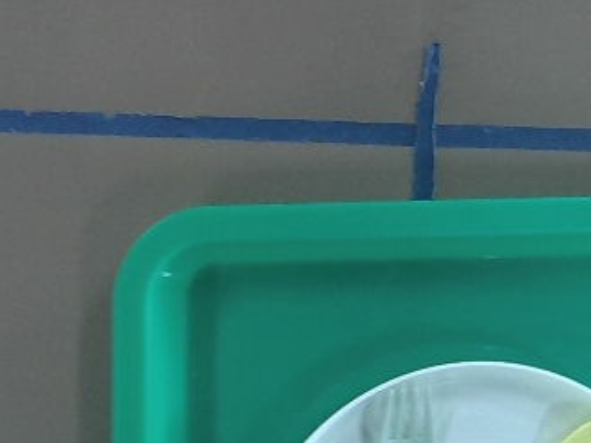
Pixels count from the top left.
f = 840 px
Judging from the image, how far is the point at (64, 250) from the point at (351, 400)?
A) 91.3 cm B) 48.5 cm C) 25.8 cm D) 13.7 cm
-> D
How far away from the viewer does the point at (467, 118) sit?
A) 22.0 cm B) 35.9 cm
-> B
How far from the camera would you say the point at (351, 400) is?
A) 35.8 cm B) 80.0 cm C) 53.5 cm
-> A
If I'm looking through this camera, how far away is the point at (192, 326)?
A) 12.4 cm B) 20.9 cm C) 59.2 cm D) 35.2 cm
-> D
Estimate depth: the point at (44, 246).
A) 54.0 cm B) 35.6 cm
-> B
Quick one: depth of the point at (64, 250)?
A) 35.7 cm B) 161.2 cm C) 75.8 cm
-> A
